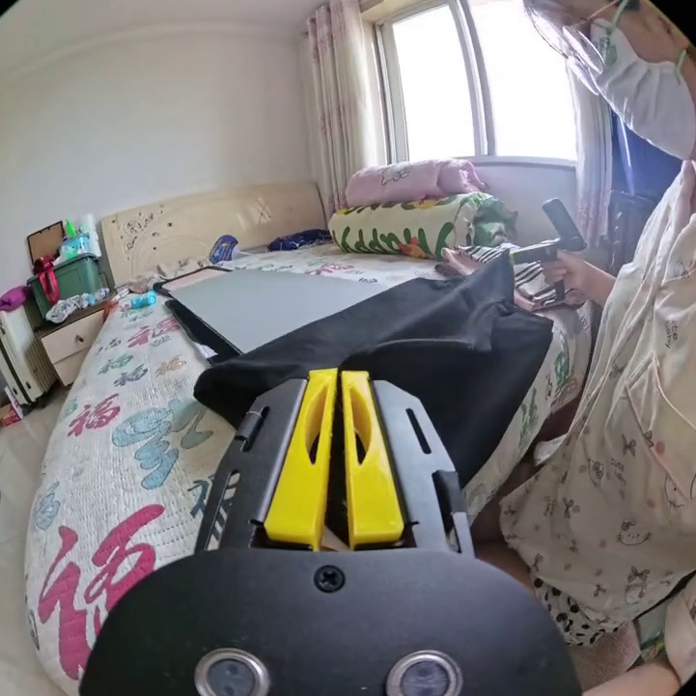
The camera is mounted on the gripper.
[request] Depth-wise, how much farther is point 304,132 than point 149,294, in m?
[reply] 1.69
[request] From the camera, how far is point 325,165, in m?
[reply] 2.88
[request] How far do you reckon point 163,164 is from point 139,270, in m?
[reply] 1.20
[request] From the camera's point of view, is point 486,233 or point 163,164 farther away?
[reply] point 163,164
